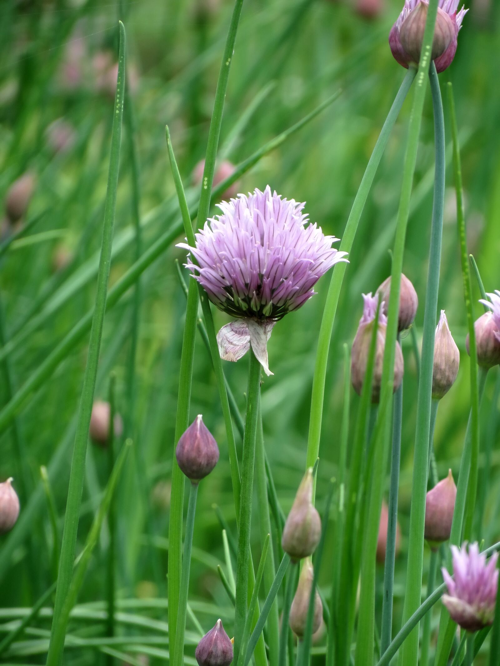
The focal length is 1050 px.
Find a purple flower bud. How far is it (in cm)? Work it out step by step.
Pixel: (365, 349)
Edges: (369, 294), (375, 402)
Apparent span = sqrt((375 - 369)**2 + (402 - 294)**2) = 108 px
True span ~ 1.9 cm
Distance = focal length * true span / apparent span = 1050 * 1.9 / 108 = 18.5 cm
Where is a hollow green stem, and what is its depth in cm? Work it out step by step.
Pixel: (339, 274)
Edges: (306, 464), (412, 68)
Apparent span = sqrt((412 - 306)**2 + (464 - 68)**2) = 410 px
True span ~ 7.6 cm
Distance = focal length * true span / apparent span = 1050 * 7.6 / 410 = 19.5 cm
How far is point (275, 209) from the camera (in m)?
0.196
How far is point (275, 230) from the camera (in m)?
0.192
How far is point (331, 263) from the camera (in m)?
0.192
